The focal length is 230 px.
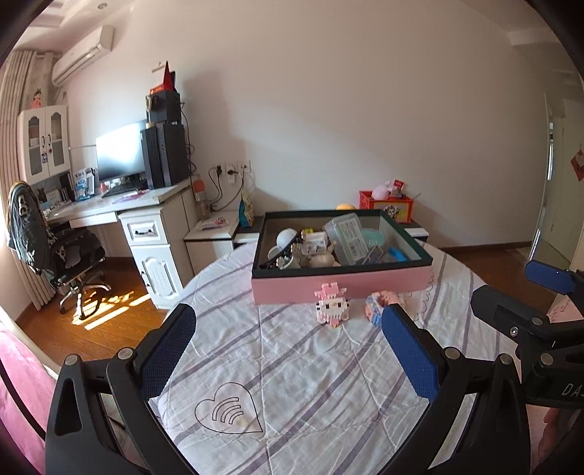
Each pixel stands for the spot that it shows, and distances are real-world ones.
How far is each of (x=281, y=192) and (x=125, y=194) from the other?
3.496 ft

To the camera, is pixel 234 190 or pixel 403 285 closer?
pixel 403 285

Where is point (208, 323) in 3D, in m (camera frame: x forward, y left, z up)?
(0.278, 0.107, -0.114)

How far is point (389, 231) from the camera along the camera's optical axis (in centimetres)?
46.4

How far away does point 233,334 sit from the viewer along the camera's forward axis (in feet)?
0.87

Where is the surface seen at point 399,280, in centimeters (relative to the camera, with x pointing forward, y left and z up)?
(30.8, -17.2, -6.1)

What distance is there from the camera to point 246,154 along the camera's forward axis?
1.38m

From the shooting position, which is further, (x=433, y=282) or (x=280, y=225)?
(x=280, y=225)

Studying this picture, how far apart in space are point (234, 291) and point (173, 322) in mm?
269

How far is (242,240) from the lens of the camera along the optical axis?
123.1 cm

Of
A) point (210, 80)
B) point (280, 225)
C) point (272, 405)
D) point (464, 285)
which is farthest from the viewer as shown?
point (210, 80)

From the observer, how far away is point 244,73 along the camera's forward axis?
3.759ft

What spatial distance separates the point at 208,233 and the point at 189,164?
55.1 centimetres

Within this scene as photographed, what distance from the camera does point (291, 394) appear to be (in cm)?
18.8

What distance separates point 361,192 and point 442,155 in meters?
0.77

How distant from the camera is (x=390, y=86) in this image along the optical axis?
45.50 inches

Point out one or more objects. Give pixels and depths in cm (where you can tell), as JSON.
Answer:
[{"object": "striped quilt", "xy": [292, 365], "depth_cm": 22.2}, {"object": "clear plastic case", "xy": [347, 236]}, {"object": "pink box", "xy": [339, 283], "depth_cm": 30.7}]

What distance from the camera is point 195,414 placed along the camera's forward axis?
160 millimetres
